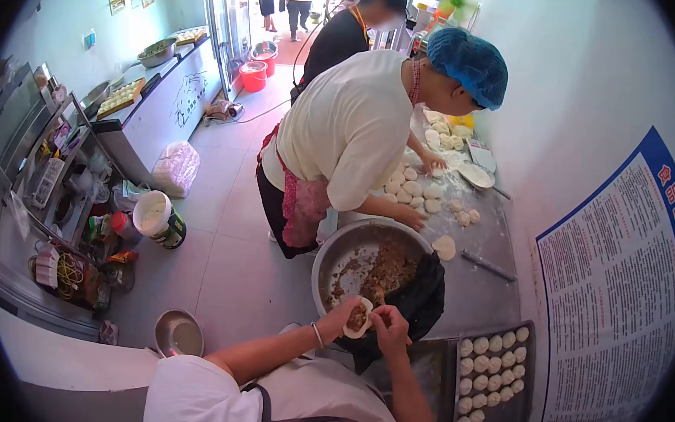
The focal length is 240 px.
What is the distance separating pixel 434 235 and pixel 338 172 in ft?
1.664

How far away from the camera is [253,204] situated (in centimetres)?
169.1

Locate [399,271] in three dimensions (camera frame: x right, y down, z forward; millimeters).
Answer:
(196, 193, 733)

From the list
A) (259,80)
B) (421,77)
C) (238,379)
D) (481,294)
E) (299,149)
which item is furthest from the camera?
(259,80)

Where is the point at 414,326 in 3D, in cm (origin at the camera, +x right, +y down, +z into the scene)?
(21.0, 32.1, 58.9)

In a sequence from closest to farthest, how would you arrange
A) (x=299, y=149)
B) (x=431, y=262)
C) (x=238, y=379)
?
(x=238, y=379)
(x=299, y=149)
(x=431, y=262)

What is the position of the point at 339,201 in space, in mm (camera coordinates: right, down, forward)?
(6, -24, 628)

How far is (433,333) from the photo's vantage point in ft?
2.351

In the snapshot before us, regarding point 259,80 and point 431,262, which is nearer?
point 431,262

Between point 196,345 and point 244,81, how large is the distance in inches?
94.62

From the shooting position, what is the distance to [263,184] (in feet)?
2.686

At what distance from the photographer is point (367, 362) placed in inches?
21.46

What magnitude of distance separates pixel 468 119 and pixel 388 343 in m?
1.213

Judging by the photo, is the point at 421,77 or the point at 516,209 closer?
the point at 421,77

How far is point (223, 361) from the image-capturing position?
1.025 feet

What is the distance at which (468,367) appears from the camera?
54.8 cm

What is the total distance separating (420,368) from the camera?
0.769m

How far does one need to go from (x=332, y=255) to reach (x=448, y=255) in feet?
1.501

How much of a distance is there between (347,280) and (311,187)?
0.315 m

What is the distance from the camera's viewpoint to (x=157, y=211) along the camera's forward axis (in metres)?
1.183

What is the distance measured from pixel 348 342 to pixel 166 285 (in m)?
1.417

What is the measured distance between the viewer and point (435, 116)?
1.195m
